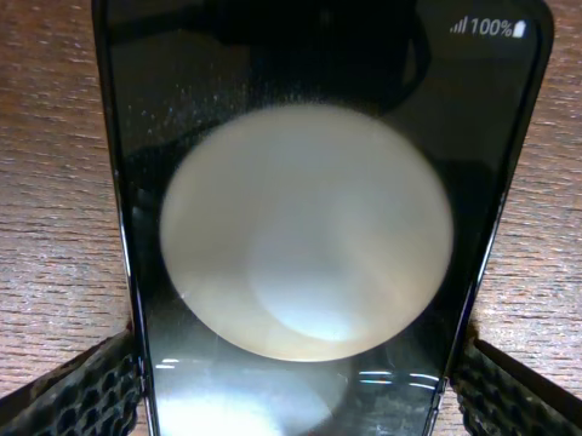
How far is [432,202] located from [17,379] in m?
0.113

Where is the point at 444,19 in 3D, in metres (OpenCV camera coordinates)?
(0.024, -0.031, 0.061)

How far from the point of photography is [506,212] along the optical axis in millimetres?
80

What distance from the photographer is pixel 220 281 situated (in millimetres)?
78

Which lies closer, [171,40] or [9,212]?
[171,40]

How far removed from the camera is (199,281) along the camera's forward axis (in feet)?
0.257

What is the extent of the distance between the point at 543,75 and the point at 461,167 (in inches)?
0.85

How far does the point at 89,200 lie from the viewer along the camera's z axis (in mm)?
84

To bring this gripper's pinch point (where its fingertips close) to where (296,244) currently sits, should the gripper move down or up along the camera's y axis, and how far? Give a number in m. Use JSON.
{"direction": "up", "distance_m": 0.029}

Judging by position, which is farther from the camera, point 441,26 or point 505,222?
point 505,222

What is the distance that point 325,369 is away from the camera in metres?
0.087

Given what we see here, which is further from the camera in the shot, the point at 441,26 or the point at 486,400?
the point at 486,400

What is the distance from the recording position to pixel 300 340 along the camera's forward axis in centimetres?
8.2

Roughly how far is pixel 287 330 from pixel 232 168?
0.115 ft

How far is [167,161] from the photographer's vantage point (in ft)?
0.233

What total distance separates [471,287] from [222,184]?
5.6 cm

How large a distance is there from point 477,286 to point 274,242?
4.6 centimetres

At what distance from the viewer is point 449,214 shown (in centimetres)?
7.4

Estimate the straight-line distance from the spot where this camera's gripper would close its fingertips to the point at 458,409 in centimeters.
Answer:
4.5

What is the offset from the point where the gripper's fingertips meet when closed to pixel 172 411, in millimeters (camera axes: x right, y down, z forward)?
(-32, 13, 2)

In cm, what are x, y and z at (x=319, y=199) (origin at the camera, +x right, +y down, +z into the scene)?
(0.5, -0.3, 7.0)

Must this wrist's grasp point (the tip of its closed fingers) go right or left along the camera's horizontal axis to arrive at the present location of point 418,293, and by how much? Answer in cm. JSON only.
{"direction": "right", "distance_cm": 2.3}

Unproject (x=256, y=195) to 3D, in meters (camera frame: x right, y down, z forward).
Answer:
(-0.006, -0.004, 0.070)

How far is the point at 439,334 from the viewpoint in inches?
3.37
